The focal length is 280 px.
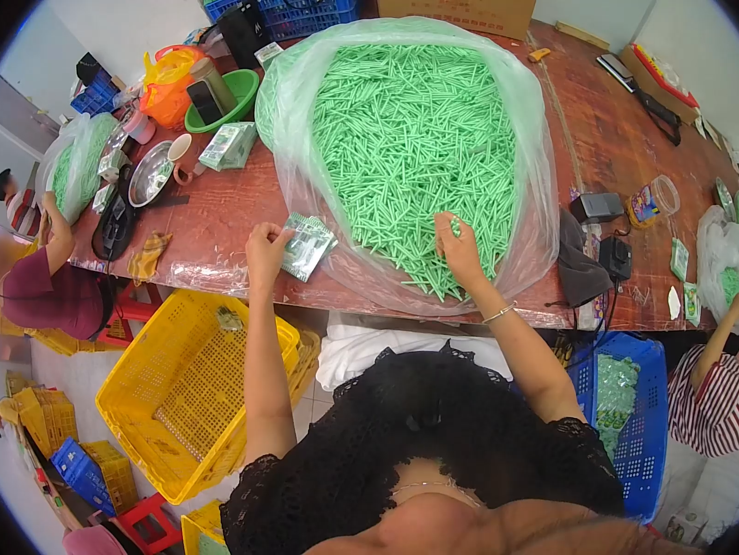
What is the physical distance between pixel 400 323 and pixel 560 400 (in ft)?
1.306

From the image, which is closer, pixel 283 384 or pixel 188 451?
pixel 283 384

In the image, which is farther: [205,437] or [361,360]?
[205,437]

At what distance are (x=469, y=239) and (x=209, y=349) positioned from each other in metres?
0.954

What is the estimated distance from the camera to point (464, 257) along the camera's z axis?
0.405 m

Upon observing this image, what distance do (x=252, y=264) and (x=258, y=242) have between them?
38 millimetres

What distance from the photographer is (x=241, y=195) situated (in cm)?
58.4

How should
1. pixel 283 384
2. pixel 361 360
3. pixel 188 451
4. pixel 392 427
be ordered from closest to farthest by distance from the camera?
1. pixel 392 427
2. pixel 283 384
3. pixel 361 360
4. pixel 188 451

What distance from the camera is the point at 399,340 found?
1.928ft

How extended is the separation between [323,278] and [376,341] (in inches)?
7.04

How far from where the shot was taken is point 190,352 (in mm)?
849

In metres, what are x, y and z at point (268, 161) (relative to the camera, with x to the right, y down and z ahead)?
(-0.236, -0.269, 0.592)

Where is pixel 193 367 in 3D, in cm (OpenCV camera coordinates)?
(-65.5, 33.1, 86.3)

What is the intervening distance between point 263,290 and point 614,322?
701mm

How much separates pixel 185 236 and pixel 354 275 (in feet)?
1.444

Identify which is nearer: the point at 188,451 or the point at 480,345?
the point at 480,345

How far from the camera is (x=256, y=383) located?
38.9 centimetres

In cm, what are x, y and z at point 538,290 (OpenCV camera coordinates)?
(32.1, 2.5, 47.0)

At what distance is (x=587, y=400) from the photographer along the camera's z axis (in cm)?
49.5

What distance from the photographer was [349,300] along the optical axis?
501 millimetres

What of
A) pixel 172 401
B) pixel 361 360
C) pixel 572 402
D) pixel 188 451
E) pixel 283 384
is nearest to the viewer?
pixel 572 402

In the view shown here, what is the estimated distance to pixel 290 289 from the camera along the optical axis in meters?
0.522

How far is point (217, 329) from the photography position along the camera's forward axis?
0.941 meters
